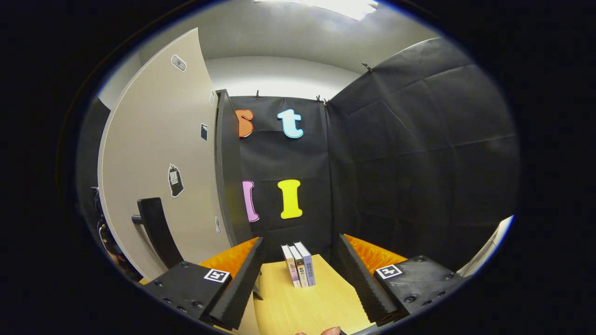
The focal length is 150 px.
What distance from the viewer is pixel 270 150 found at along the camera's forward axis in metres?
1.060

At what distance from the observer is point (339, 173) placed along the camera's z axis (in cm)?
113.0

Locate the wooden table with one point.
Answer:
(298, 307)

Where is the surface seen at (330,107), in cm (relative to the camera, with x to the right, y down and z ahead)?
(28.8, -65.4, 121.6)

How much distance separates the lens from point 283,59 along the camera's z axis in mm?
1285

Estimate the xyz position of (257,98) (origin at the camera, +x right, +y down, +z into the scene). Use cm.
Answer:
(-34.7, -68.7, 107.5)

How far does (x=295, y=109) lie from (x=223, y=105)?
2.976 ft

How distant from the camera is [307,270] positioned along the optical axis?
1.700ft

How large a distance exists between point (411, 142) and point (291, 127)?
0.882 meters

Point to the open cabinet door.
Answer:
(158, 153)

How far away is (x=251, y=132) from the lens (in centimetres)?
101.8

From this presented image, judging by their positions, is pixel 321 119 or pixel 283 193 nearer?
pixel 283 193

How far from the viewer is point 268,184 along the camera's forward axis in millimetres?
1024

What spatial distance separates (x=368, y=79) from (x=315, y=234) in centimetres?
136.8

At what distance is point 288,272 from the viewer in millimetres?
683

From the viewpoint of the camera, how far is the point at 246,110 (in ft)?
3.313

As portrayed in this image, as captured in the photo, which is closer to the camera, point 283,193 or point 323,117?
point 283,193

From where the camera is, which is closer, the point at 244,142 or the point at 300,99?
the point at 244,142

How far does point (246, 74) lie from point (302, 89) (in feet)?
1.952
